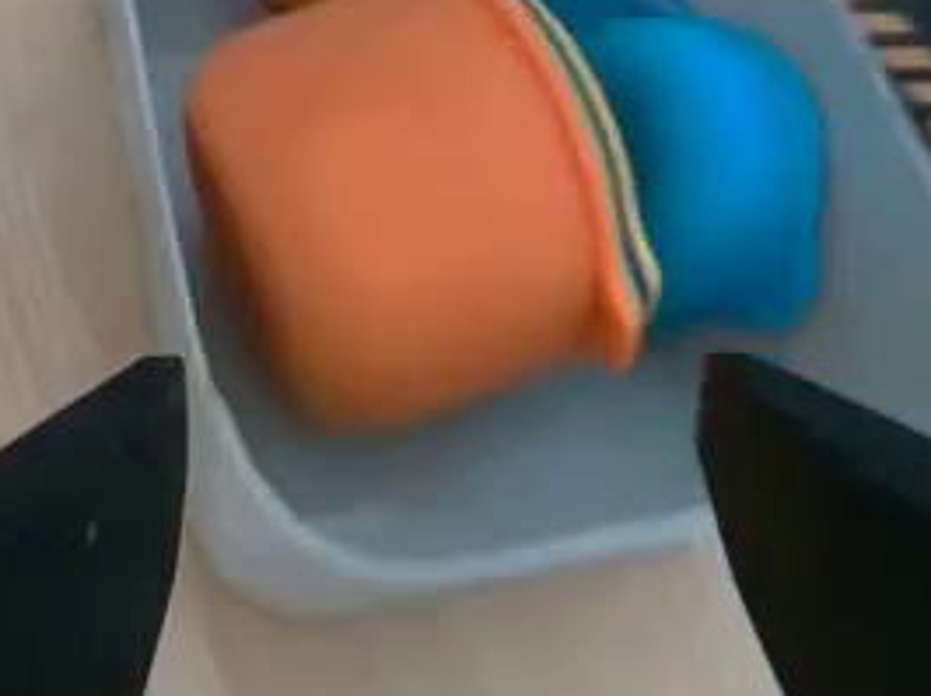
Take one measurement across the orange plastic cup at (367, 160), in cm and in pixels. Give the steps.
Physical size ~ 7.3 cm
Edge pixels: (204, 207), (595, 96)
Size in pixels = sqrt((595 - 204)**2 + (207 - 96)**2) = 406 px
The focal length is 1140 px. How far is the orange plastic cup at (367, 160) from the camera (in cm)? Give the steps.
Distance = focal length * physical size / size in pixels = 1140 * 7.3 / 406 = 20.5 cm
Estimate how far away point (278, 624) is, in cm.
22.0
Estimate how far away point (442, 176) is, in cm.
19.4
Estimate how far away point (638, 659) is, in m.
0.232
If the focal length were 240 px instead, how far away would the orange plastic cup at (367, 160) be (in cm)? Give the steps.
Distance = focal length * physical size / size in pixels = 240 * 7.3 / 406 = 4.3 cm
